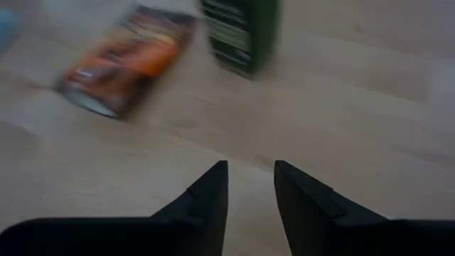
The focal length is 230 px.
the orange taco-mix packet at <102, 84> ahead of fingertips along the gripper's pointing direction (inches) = 3
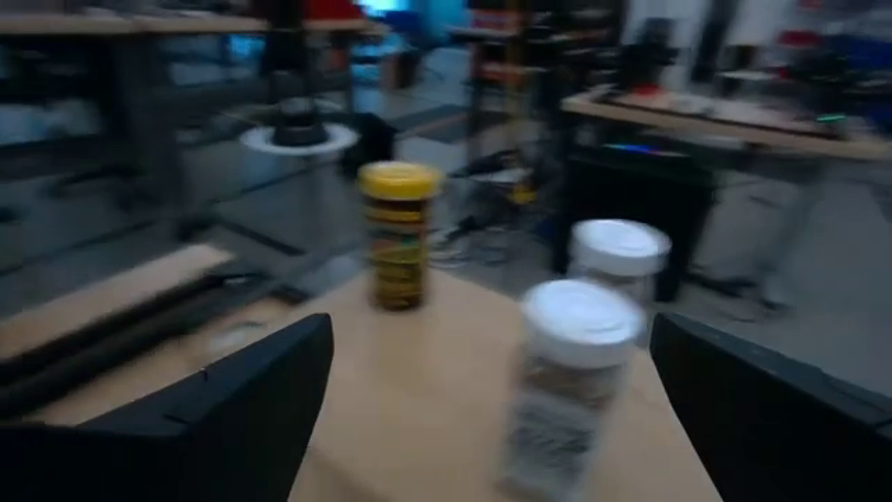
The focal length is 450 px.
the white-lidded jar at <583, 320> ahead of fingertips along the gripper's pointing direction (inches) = 3
